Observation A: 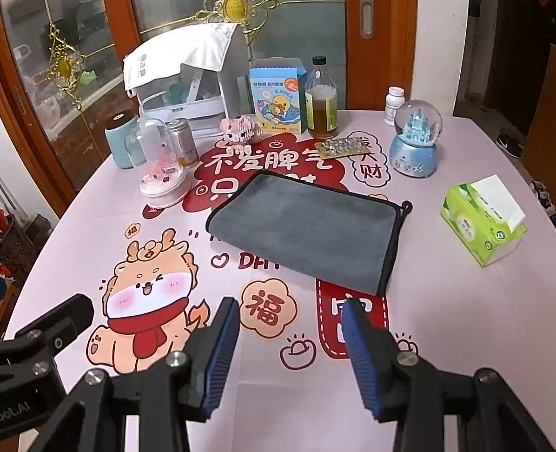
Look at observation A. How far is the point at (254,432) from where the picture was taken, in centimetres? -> 26.3 centimetres.
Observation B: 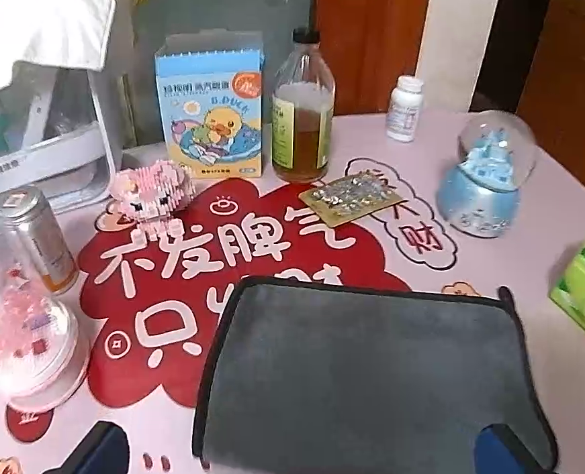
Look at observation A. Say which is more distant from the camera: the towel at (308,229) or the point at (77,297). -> The towel at (308,229).
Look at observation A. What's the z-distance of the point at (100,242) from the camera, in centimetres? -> 50.3 centimetres.
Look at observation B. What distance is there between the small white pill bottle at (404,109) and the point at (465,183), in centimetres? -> 20.3 centimetres.
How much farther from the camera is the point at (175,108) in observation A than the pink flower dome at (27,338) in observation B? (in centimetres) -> 36.6 centimetres.
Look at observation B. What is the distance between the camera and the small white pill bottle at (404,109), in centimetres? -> 60.2 centimetres.
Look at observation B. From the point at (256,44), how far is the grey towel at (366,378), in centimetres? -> 38.0 centimetres.
